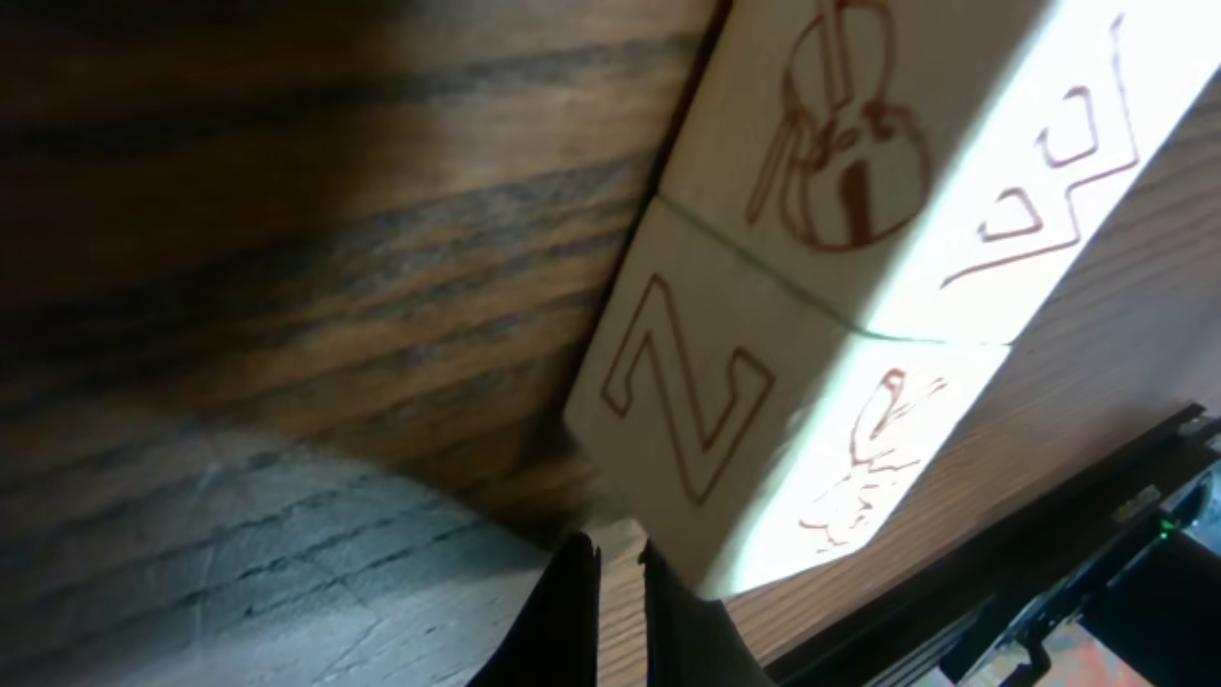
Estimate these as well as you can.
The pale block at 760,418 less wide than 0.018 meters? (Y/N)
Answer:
N
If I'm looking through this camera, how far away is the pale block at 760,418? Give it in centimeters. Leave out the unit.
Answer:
5.5
